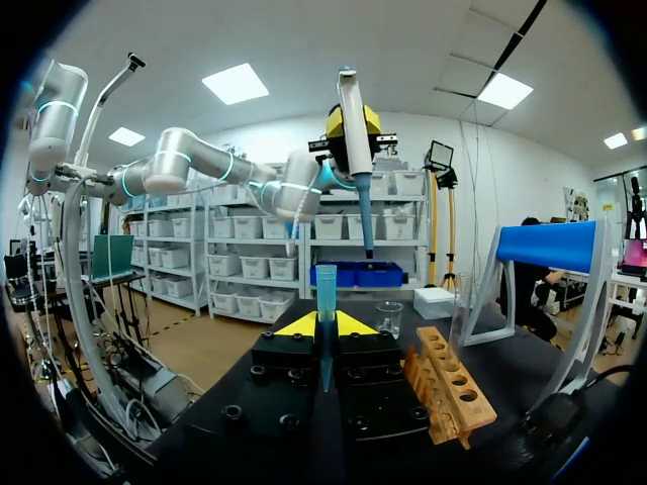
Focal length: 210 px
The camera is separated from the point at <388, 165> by 2.4 meters.
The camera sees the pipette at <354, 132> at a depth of 0.2 meters.
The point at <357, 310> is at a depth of 0.7 meters.
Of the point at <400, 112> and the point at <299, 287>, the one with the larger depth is the point at <400, 112>.
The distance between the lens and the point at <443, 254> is 2.3 meters.
